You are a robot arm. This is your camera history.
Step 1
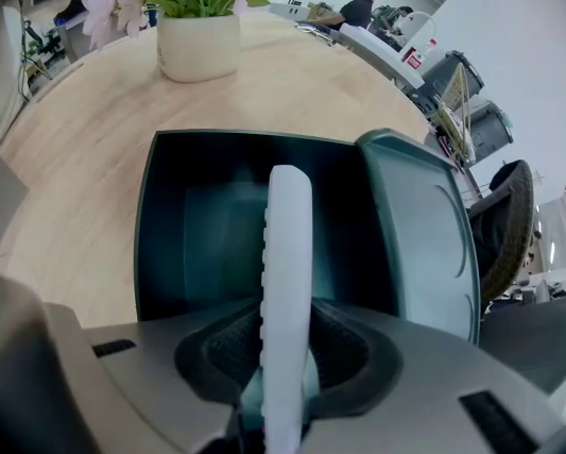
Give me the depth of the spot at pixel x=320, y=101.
7.7 in.

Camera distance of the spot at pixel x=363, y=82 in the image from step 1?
10.5 in.

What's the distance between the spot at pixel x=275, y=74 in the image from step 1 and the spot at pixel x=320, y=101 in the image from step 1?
3.2 in.

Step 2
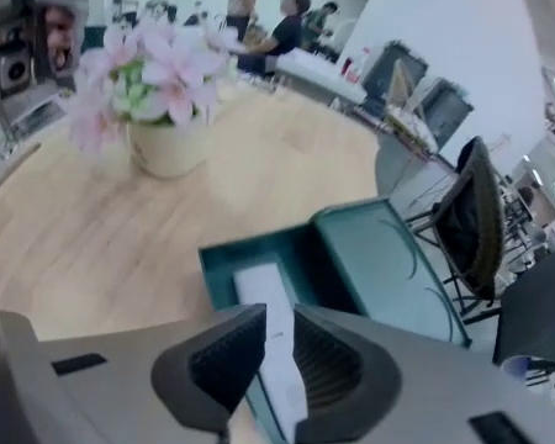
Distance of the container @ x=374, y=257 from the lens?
7.8 in.

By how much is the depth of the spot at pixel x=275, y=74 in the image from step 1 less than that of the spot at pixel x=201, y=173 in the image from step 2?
3.2 in.

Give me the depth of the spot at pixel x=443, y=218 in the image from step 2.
20.4 in.

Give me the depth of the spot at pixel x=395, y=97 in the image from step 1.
12.1 in.

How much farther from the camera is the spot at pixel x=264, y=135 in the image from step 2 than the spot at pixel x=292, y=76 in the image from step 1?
6.8 in.

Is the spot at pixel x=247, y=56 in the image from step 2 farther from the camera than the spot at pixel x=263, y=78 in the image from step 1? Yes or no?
Yes.

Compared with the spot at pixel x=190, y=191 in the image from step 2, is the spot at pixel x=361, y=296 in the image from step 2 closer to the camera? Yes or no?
Yes.

